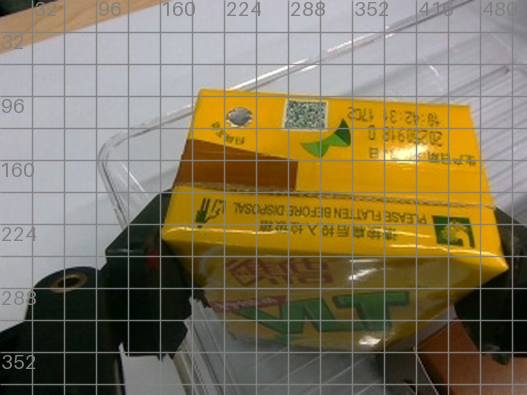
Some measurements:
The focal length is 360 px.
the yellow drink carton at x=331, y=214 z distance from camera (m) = 0.071
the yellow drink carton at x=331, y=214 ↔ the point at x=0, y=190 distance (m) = 0.222
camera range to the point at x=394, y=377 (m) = 0.130
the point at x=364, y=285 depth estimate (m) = 0.079
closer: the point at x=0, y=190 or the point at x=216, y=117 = point at x=216, y=117
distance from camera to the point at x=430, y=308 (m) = 0.087
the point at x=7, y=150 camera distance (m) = 0.230
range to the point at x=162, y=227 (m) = 0.075
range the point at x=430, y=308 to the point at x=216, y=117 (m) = 0.070
